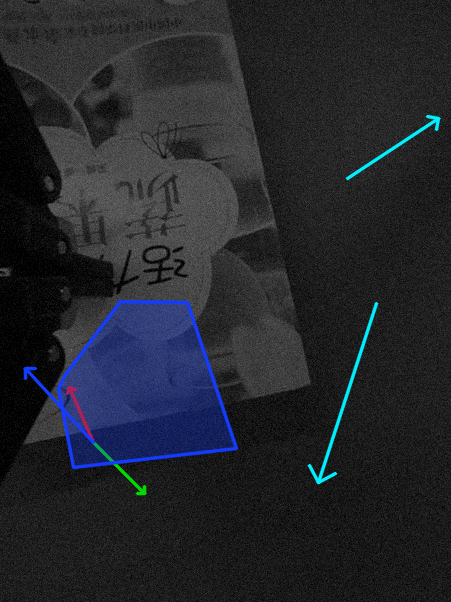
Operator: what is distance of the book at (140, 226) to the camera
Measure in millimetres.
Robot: 160 mm.
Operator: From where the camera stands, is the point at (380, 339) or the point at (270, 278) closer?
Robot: The point at (270, 278).
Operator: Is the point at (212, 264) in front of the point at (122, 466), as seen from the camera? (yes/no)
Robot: Yes.
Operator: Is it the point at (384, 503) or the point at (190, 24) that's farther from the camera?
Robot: The point at (384, 503).
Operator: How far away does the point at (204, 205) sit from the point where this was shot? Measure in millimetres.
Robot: 164 mm.
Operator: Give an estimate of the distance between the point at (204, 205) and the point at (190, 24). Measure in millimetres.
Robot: 95 mm.
